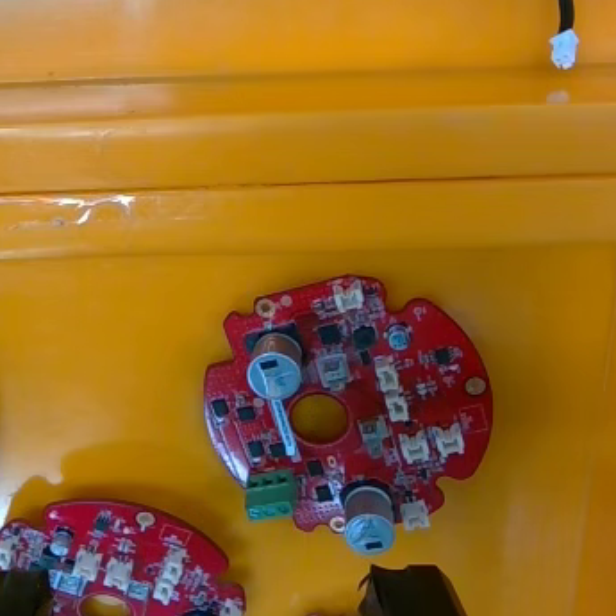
How much jaw opening does the capacitor located at (370, 520) require? Reply in plain English.
The real-world width of the capacitor located at (370, 520) is close to 0.6 inches.
How long is the capacitor located at (370, 520) in reality? Reply in plain English.
The span of the capacitor located at (370, 520) along its longest direction is 0.9 inches.
